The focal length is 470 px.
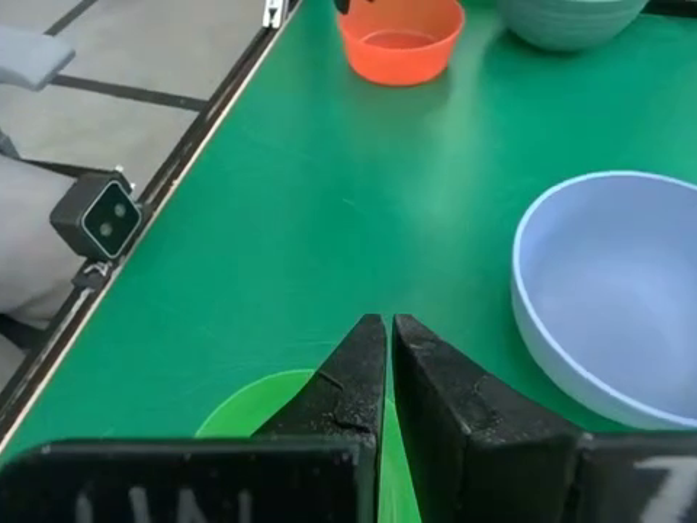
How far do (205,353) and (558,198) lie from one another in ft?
0.809

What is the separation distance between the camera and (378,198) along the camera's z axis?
15.32 inches

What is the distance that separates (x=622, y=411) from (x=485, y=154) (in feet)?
0.841

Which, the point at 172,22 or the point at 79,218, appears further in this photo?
the point at 172,22

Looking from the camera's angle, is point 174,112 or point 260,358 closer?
point 260,358

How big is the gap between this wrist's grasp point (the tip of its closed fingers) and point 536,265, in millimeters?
222

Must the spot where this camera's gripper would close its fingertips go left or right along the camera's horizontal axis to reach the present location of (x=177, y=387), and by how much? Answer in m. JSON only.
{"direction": "left", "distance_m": 0.121}

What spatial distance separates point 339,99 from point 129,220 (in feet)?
0.755

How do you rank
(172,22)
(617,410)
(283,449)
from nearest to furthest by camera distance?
(283,449), (617,410), (172,22)

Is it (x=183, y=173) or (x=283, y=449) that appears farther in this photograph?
(x=183, y=173)

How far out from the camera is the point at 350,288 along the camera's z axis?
339 millimetres

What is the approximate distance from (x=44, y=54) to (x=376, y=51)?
0.531m

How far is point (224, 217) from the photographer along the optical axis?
0.388 m

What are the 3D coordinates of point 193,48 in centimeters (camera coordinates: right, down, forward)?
(-69.9, -96.4, 212.1)

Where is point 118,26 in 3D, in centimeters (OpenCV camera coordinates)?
(-112.4, -114.7, 228.4)

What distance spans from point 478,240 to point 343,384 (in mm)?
304

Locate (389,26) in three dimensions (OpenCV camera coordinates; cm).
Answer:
(4.7, -26.4, 52.7)

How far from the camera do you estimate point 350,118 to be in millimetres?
452

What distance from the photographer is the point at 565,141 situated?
41.4 cm

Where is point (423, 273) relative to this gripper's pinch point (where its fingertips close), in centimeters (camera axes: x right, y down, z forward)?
(4.4, -1.0, 23.3)

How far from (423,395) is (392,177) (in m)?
0.337

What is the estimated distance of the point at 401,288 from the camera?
0.336 metres

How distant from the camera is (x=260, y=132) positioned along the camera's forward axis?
44.8cm

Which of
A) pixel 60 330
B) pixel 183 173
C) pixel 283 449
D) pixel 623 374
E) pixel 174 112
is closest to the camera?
pixel 283 449

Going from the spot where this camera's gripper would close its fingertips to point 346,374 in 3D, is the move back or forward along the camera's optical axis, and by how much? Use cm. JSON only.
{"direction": "back", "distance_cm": 3.4}

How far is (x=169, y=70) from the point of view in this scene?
2029 millimetres

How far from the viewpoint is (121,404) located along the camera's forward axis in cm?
30.0
